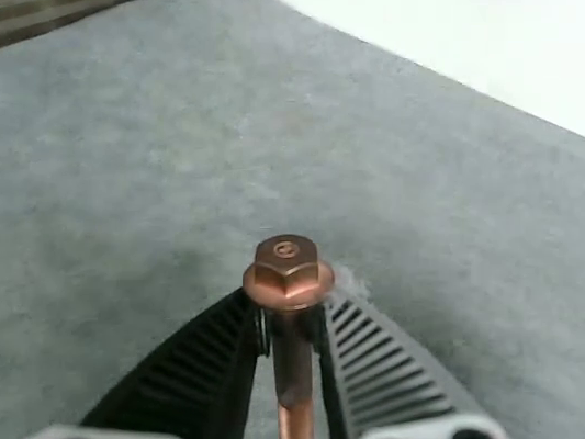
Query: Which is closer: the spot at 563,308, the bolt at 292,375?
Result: the bolt at 292,375
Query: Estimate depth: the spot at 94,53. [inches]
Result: about 17.3 in
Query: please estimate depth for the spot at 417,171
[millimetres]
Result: about 380 mm
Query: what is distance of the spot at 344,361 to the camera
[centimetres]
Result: about 10.0 cm
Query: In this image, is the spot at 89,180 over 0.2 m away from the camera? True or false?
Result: true
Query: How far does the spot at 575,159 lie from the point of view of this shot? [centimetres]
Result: about 41.1 cm
